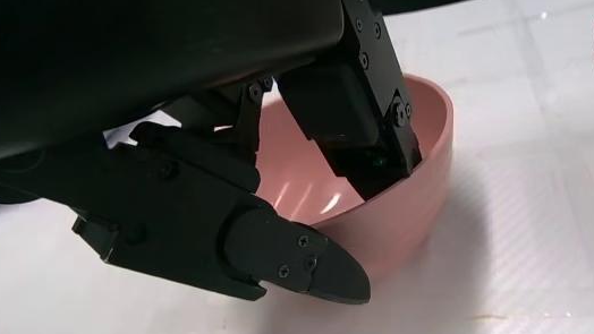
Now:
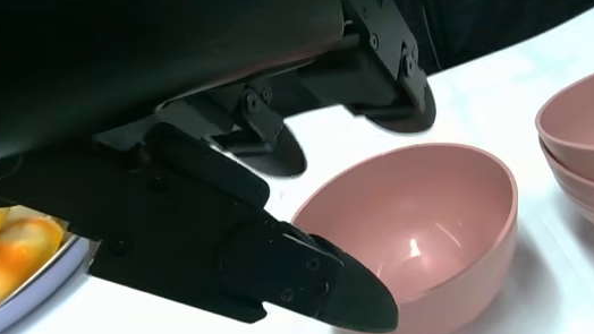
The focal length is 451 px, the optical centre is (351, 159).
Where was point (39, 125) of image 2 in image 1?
on the gripper
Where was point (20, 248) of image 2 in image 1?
hidden
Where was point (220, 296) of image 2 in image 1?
on the gripper
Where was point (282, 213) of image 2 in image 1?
hidden
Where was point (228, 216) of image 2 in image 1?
on the gripper
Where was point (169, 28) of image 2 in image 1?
on the gripper
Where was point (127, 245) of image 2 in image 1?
on the gripper
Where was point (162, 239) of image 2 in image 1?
on the gripper
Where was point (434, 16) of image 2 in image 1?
out of view
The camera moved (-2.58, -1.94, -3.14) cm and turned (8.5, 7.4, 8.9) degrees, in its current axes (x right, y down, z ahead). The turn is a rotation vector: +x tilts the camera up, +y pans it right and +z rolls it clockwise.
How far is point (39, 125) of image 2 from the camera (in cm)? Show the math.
Match in image 1: it moves with the camera, so can't triangulate
Depth by eye ≈ 5.7 cm
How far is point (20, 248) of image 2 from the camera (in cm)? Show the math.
Match in image 1: hidden, so can't triangulate
Depth by eye ≈ 34.9 cm
